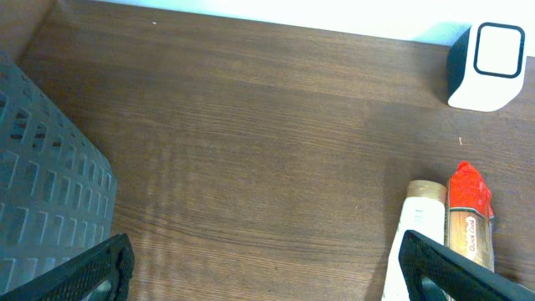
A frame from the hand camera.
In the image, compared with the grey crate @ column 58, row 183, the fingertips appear lower.
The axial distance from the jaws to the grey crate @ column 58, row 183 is 0.152 m.
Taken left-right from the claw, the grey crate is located 0.206 m left.
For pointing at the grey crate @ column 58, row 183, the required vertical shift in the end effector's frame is down.
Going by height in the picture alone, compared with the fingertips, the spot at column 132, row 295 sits lower.
